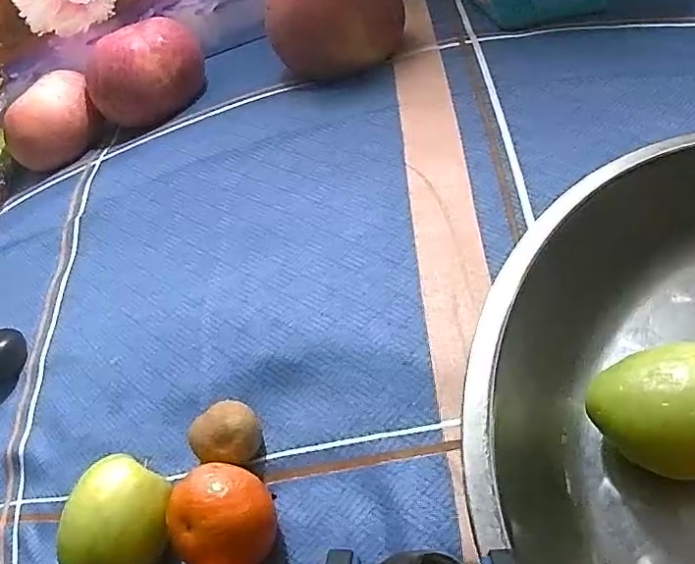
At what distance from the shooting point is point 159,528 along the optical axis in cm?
17.9

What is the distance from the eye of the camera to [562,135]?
252 mm

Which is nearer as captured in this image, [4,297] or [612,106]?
[612,106]

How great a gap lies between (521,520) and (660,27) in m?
0.291

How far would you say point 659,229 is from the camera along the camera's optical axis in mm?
196

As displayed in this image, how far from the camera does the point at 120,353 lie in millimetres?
258

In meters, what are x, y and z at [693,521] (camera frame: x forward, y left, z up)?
(0.145, -0.102, -0.067)

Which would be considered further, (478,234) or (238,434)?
(478,234)

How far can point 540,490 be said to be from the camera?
0.154m

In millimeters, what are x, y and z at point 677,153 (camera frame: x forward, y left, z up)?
(190, -115, 52)

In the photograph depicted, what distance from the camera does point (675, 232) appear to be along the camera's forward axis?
196 mm

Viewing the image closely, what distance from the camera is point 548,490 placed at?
6.15 inches

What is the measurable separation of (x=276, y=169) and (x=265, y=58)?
129 millimetres

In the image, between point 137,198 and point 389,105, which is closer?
point 389,105

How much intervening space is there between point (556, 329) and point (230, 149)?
0.208 meters

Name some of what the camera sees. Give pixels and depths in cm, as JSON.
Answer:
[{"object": "green mango", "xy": [677, 409], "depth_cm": 13.7}, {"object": "larger red fruit", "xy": [334, 12], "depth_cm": 29.5}]

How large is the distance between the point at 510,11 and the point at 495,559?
0.997 ft

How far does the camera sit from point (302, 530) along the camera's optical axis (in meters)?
0.182
